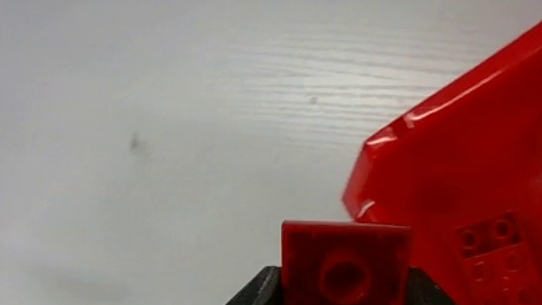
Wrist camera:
Measured at the fingertips, my distance to the red lego at (344, 270) is 1.9 centimeters.
